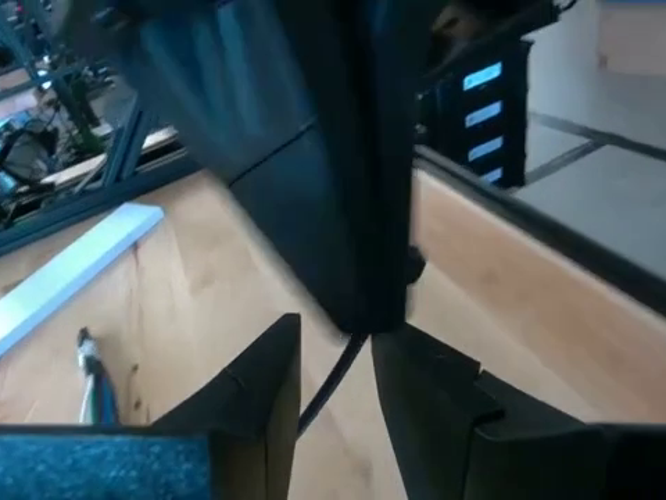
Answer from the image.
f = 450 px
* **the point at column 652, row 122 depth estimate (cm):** 189.9
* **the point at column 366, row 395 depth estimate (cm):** 19.8
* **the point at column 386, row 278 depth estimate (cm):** 7.8
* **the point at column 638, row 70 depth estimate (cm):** 225.7
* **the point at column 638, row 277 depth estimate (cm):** 21.6
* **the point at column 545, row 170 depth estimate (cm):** 182.1
